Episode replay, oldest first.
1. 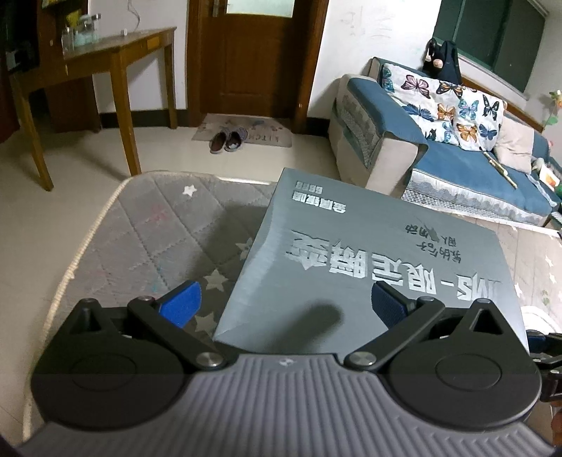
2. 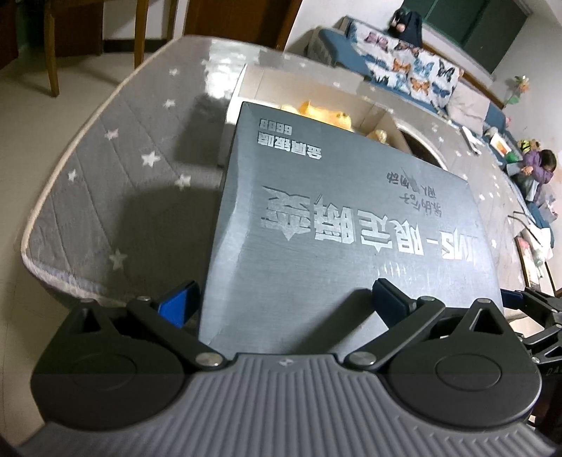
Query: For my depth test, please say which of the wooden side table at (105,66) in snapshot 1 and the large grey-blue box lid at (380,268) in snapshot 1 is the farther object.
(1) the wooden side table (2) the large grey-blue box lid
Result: 1
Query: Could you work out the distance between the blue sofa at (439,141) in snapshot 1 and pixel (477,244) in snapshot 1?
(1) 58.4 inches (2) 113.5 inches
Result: 1
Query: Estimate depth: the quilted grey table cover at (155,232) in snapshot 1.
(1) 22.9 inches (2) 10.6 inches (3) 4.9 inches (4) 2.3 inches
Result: 2
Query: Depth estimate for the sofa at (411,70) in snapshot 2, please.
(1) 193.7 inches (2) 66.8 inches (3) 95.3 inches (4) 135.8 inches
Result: 2
